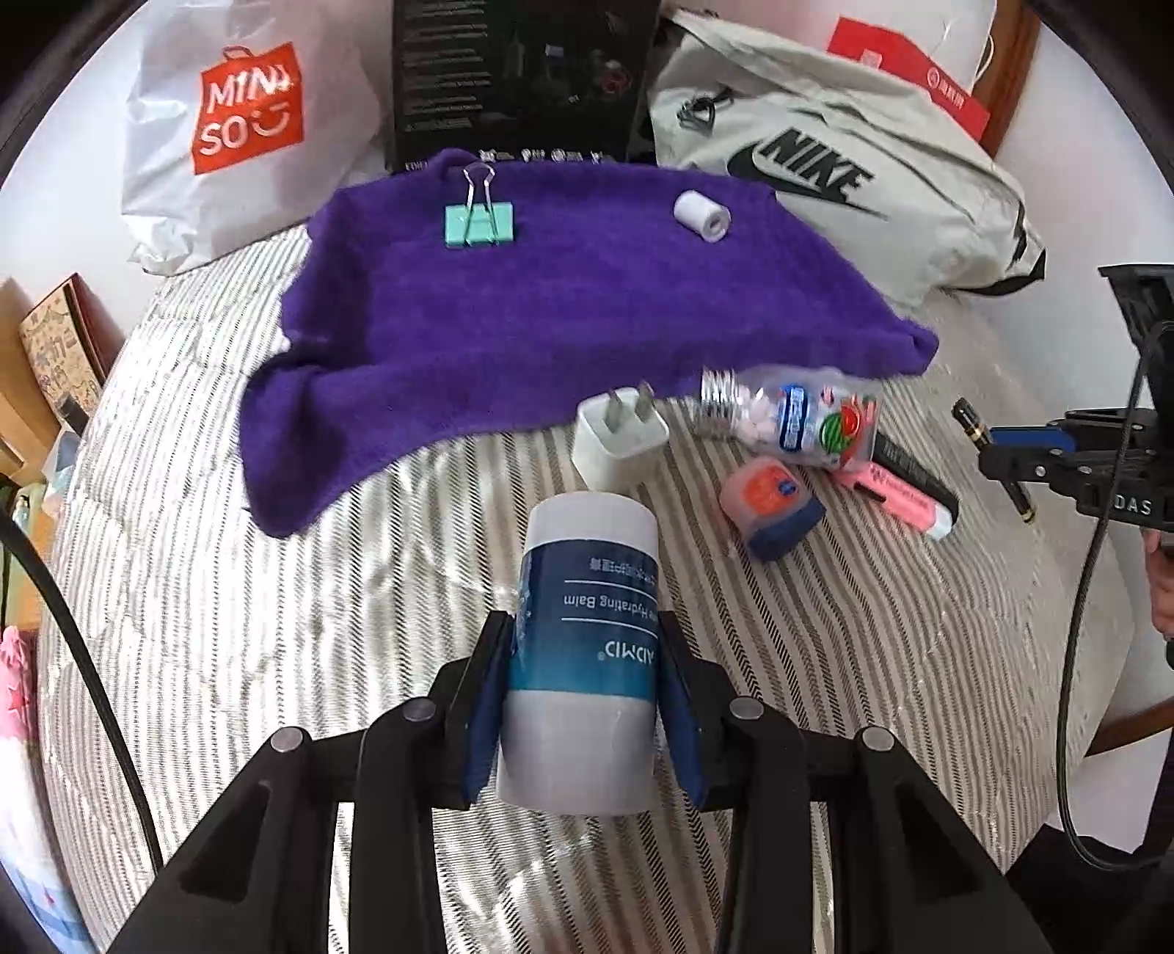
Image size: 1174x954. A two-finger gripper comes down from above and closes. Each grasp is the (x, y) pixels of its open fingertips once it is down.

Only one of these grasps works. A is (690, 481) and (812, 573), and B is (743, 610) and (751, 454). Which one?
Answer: A

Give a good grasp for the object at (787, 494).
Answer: [[721, 465], [808, 559]]

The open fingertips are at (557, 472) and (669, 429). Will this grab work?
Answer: Yes

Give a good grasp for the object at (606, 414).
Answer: [[553, 432], [675, 465]]

